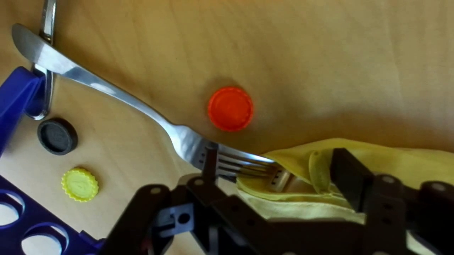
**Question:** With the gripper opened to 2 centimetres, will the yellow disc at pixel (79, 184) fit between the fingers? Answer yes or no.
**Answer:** no

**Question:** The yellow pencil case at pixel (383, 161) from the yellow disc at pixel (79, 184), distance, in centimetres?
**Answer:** Around 23.7 centimetres.

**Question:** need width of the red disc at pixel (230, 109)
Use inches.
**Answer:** It's about 1.3 inches across.

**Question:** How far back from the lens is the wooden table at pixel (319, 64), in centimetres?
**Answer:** 16.4 centimetres or so.

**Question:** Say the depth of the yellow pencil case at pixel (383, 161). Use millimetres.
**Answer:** That's 158 millimetres.

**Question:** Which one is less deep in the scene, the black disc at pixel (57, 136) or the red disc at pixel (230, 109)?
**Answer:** The red disc, it seems.

